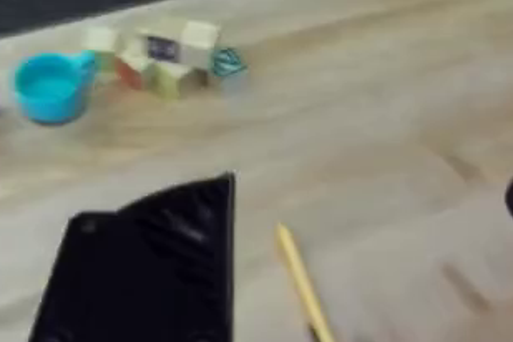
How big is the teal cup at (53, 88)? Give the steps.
True size ≈ 6.3 cm
Endpoints: (15, 90), (90, 87)
Size in the image = sqrt((90 - 15)^2 + (90 - 87)^2) = 75 px
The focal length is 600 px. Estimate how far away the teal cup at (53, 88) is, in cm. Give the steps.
Depth = focal length * true size / size in the image = 600 * 6.3 / 75 = 50.4 cm
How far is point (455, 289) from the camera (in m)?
0.47
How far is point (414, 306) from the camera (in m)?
0.46
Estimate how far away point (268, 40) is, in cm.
61.2
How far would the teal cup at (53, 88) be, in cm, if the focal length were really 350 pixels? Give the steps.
Depth = focal length * true size / size in the image = 350 * 6.3 / 75 = 29.4 cm
